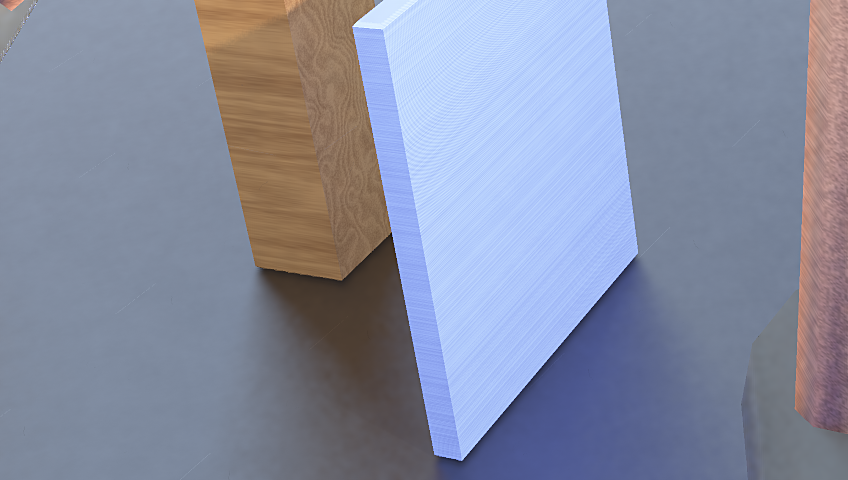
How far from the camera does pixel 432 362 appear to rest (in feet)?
7.107

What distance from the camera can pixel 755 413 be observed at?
568 mm

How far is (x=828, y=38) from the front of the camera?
1.550ft

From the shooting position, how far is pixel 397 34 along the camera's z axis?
199.8 cm

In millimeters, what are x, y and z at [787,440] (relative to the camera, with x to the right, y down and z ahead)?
(94, 52, 535)

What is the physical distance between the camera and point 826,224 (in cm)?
49.3

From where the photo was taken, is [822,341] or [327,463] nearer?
[822,341]

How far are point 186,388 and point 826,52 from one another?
201.1 cm

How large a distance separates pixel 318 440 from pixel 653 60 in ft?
3.190

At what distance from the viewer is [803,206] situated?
510 millimetres

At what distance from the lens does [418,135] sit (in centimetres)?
205.5

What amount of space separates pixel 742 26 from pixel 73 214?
1014 mm

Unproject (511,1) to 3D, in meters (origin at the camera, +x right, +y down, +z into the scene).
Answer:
(0.092, -0.251, 2.184)

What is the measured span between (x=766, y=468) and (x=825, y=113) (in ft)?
0.344

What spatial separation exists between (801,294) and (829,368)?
2.1 centimetres

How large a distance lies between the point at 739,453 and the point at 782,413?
1.638 meters

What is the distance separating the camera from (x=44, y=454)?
2366 mm

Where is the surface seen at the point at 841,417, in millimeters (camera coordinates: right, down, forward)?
(103, 44, 513)

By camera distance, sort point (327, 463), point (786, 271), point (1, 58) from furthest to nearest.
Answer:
point (786, 271), point (327, 463), point (1, 58)

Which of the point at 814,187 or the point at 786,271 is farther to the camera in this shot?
the point at 786,271

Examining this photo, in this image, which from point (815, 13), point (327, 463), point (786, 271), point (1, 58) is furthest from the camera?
point (786, 271)

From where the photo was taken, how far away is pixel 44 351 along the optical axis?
2568 mm
